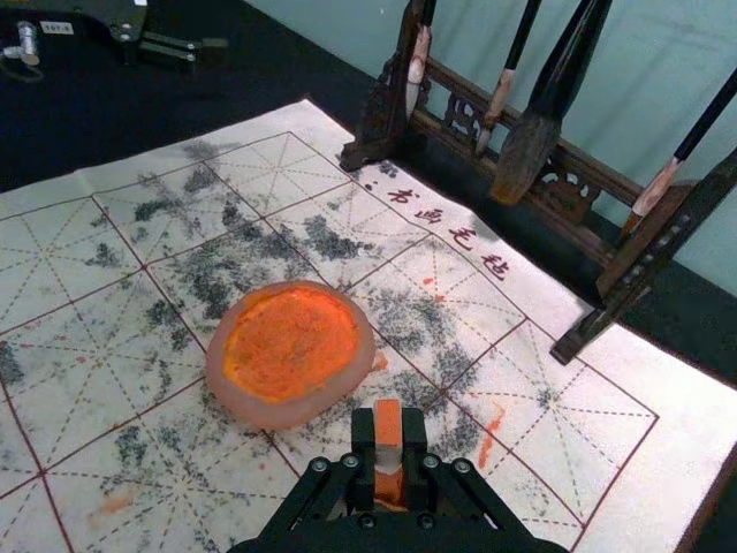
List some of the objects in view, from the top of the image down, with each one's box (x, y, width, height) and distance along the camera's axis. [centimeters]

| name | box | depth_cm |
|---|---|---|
| calligraphy brush | [491, 0, 120, 204] | 29.0 |
| wooden brush rack | [341, 0, 396, 364] | 31.5 |
| calligraphy brush | [476, 0, 65, 156] | 31.6 |
| calligraphy brush | [405, 0, 31, 121] | 36.4 |
| calligraphy brush | [620, 68, 117, 172] | 25.3 |
| round orange ink dish | [206, 281, 169, 149] | 27.6 |

